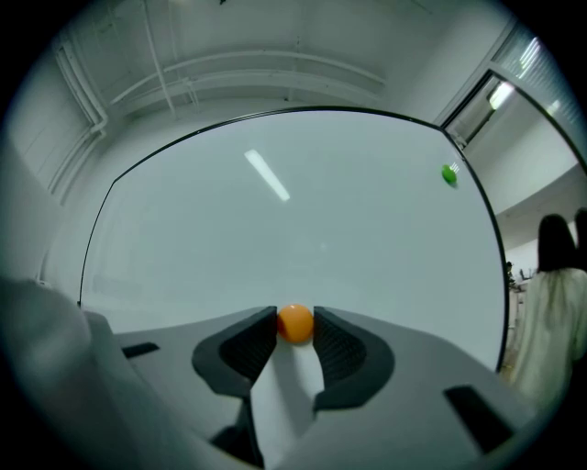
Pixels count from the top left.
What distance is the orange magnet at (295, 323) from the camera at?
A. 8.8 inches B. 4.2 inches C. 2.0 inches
B
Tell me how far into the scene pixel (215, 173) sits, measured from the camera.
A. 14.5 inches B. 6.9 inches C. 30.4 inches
B
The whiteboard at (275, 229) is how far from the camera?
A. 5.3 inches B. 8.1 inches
A
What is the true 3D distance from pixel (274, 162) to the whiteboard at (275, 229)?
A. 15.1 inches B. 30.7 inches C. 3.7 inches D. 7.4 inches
C
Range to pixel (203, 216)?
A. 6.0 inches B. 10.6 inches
A
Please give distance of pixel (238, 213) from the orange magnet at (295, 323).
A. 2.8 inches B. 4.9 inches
B
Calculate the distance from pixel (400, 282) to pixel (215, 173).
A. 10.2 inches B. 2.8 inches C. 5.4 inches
A
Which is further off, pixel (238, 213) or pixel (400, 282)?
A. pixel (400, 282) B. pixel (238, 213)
B
